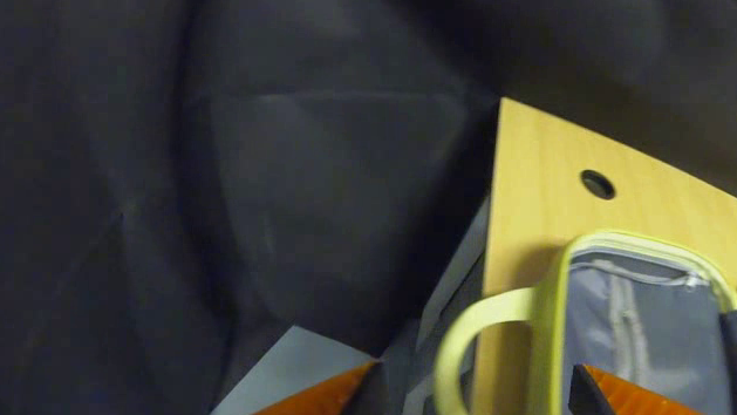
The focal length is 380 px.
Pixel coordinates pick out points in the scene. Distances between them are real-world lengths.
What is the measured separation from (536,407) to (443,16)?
47.3 centimetres

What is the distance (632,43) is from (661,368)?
416mm

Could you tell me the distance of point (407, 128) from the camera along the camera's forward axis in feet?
1.888

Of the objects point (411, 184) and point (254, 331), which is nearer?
point (411, 184)

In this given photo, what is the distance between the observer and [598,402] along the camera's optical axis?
0.092 m

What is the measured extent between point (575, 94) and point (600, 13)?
5.83 inches

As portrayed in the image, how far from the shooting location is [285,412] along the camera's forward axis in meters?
0.108

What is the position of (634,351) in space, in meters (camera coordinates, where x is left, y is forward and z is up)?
(-0.207, 0.227, -0.138)

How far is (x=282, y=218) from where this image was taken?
0.664m

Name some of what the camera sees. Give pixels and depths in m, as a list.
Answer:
- handle (450, 378): 0.193 m
- open case (657, 311): 0.253 m

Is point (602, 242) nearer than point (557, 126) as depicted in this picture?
Yes

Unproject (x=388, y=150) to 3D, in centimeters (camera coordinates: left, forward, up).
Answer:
(-3.0, 60.2, 10.4)

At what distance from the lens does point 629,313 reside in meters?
0.252

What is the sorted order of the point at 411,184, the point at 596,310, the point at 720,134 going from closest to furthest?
the point at 596,310 < the point at 720,134 < the point at 411,184

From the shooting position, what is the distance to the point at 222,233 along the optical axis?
0.651 metres

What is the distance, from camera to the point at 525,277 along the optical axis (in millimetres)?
314

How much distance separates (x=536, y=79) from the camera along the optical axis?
0.452m

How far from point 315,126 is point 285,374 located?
2.489 feet
